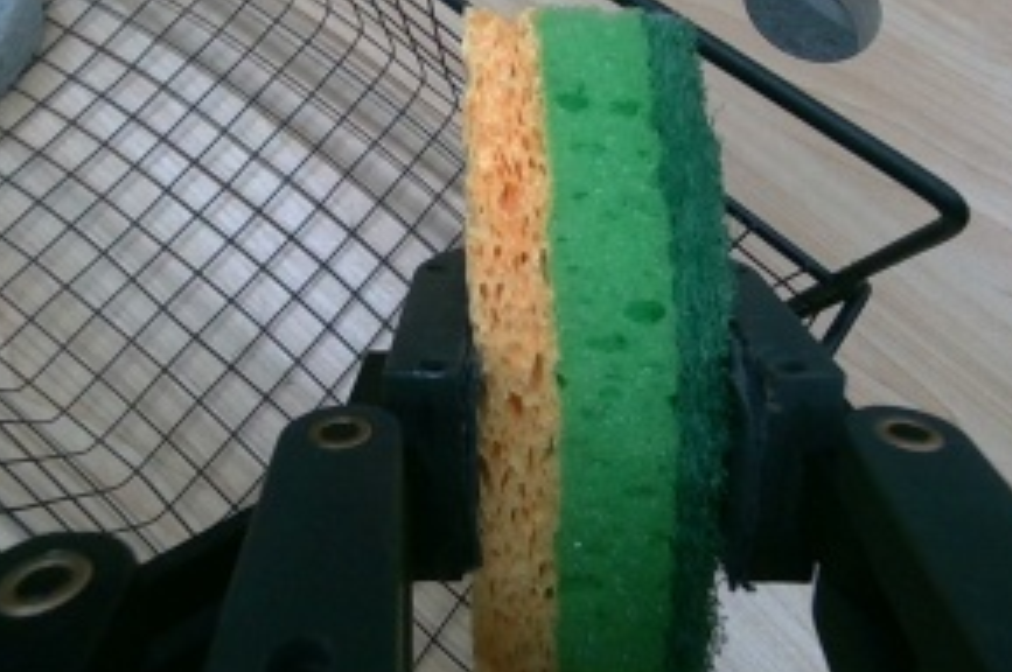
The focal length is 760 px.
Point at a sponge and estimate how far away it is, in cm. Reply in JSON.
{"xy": [597, 250], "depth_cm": 7.9}
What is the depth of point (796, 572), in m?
0.08
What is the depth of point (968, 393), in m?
0.23
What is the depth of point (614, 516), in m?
0.08
